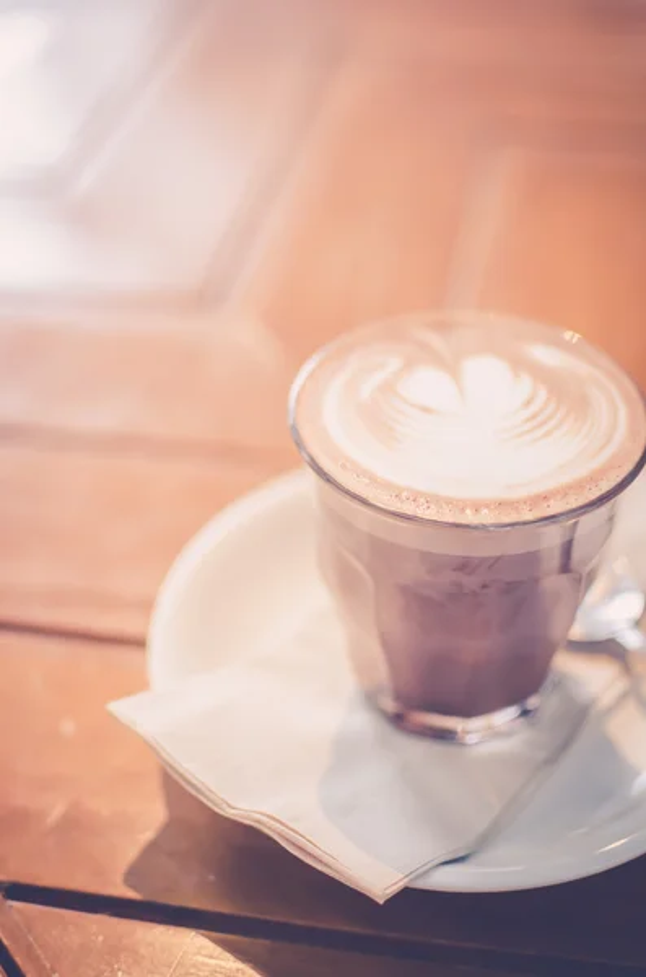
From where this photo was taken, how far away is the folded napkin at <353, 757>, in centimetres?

~41.1 cm

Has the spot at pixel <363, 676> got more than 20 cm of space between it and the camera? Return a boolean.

true

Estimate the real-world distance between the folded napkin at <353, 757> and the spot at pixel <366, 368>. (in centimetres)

~11.1 cm

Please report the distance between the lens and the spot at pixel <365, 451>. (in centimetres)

~41.2 cm

